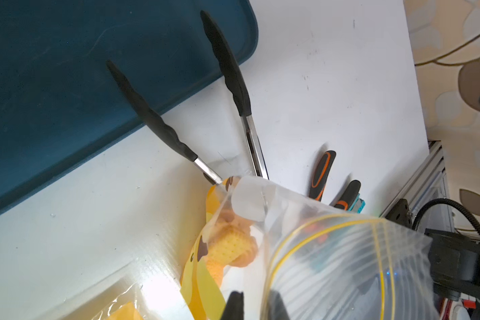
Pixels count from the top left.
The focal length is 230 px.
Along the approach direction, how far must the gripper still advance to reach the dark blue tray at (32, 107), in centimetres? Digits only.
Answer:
10.6
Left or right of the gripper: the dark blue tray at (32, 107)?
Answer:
left
